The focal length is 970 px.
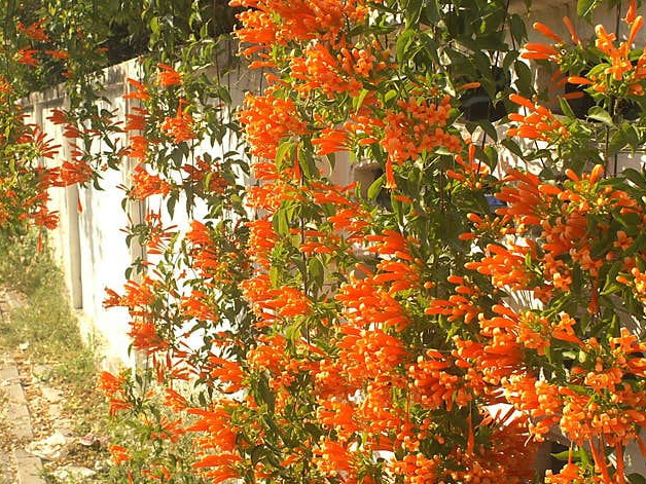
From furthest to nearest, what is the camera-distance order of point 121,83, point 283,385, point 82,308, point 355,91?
point 82,308
point 121,83
point 283,385
point 355,91

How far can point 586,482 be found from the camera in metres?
1.91

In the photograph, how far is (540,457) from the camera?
8.60 ft

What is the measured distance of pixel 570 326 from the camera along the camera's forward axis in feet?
5.60

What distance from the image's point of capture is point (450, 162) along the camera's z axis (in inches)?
81.3

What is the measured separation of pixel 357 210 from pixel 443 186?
253 millimetres

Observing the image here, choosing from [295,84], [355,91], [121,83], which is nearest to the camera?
[355,91]

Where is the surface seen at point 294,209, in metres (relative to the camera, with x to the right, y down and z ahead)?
(-0.08, -0.09, 2.58)

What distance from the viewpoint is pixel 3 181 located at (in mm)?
7951

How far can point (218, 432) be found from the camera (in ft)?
9.80

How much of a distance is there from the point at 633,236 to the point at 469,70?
0.56 metres

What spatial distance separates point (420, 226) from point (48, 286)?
28.6 ft

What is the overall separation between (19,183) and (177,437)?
4033 millimetres

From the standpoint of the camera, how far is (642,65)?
166cm

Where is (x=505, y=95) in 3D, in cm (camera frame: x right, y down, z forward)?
(41, -33, 219)

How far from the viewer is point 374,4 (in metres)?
2.16

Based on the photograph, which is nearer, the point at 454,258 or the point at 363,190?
the point at 454,258

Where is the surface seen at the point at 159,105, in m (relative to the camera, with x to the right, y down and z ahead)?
(-0.76, -0.64, 4.44)

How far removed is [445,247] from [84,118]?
4290 mm

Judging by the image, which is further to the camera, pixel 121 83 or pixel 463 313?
pixel 121 83

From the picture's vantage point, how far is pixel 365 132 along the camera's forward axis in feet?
6.94

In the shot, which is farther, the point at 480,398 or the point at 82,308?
the point at 82,308

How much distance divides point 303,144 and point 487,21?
22.2 inches
